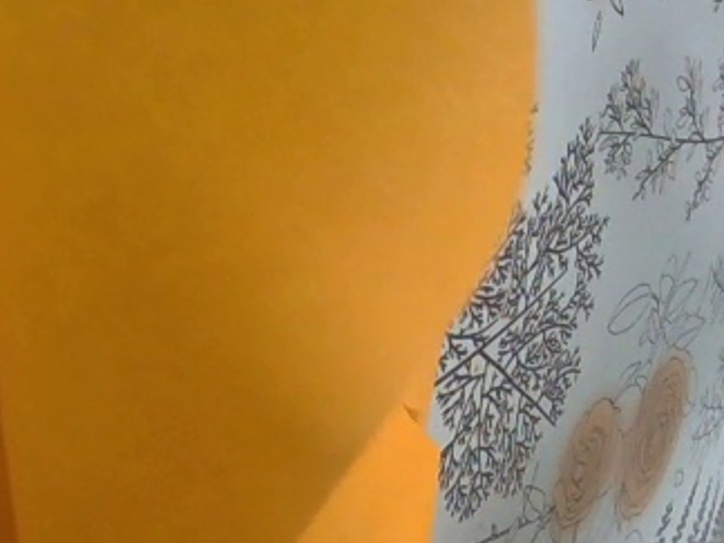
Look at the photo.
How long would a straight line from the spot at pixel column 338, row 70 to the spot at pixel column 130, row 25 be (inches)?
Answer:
0.9 in.
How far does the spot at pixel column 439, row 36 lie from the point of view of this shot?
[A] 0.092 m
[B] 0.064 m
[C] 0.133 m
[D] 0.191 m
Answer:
A
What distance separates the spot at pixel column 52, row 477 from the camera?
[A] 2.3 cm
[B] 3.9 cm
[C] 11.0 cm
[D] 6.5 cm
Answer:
D
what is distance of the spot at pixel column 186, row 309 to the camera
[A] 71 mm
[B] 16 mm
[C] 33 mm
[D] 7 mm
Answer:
A
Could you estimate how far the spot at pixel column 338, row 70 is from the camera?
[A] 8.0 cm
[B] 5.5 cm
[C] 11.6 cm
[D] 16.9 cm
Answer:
A
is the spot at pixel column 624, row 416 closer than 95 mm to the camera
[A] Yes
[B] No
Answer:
B
